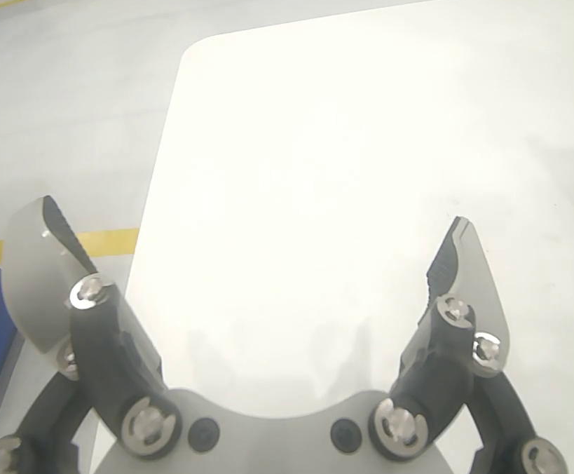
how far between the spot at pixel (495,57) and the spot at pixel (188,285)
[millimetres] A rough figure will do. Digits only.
439
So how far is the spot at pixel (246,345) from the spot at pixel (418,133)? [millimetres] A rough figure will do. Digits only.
276
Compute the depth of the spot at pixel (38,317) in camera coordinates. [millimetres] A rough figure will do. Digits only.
78
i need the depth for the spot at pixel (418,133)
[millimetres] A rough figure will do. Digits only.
355
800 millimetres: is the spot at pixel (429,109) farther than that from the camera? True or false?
False.
